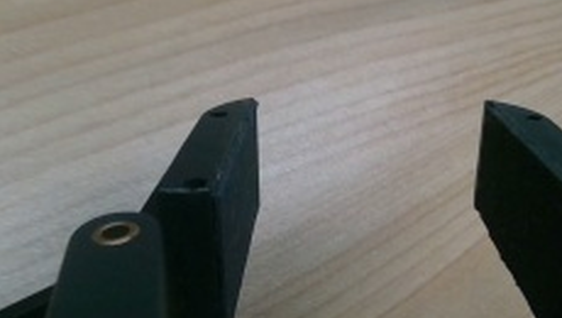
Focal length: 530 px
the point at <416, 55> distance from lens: 0.176 m
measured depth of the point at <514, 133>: 0.084 m
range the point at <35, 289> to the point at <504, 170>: 0.094 m
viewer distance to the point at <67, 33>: 0.147 m
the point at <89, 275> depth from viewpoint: 0.062 m
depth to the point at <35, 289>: 0.113 m
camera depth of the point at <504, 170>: 0.088 m
